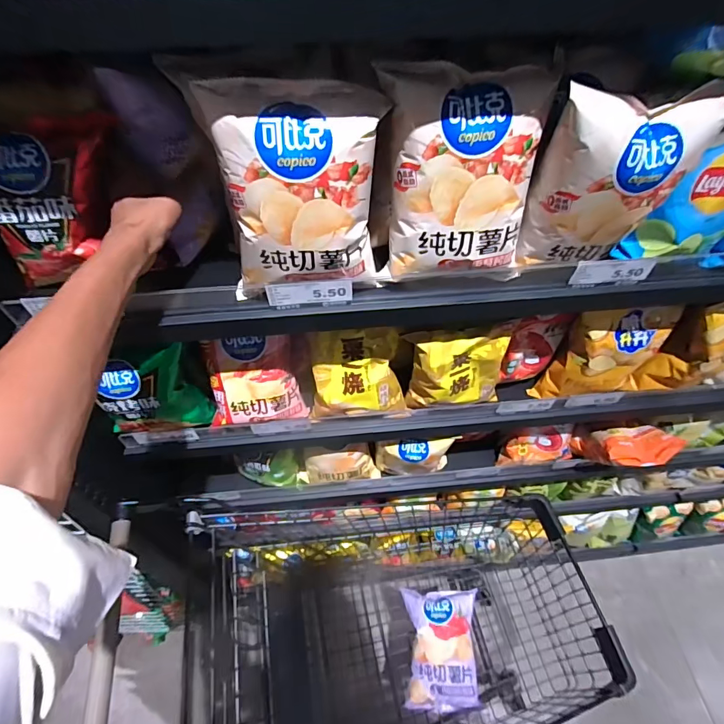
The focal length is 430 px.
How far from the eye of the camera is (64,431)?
0.272 meters

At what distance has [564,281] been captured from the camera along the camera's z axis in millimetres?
489

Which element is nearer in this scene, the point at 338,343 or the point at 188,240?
the point at 188,240

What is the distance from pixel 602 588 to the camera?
4.623 feet

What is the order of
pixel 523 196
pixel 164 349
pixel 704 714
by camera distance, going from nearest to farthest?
pixel 523 196 → pixel 164 349 → pixel 704 714

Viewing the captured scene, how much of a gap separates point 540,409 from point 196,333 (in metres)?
0.544

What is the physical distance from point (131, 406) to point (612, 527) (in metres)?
1.275

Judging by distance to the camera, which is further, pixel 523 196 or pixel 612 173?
pixel 523 196

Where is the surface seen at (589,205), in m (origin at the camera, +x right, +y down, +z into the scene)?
(0.209, -0.144, 0.393)

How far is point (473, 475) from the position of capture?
91.0cm

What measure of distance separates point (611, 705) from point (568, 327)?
3.912 feet

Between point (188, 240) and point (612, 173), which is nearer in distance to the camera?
point (612, 173)

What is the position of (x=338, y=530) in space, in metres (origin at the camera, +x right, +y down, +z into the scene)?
(-0.060, 0.425, 1.092)

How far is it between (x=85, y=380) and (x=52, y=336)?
36 millimetres

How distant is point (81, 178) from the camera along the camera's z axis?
0.410 m

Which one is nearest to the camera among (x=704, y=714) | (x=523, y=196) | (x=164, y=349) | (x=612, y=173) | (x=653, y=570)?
(x=612, y=173)

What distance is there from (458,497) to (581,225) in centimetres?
77.4

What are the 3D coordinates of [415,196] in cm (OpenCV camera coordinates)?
(4.9, -15.2, 39.2)

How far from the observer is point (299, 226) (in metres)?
0.383

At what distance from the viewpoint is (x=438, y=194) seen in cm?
38.4

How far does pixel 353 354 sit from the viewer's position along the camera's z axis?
1.976 feet

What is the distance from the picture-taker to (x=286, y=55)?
1.289 feet

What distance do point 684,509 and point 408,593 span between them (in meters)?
0.865
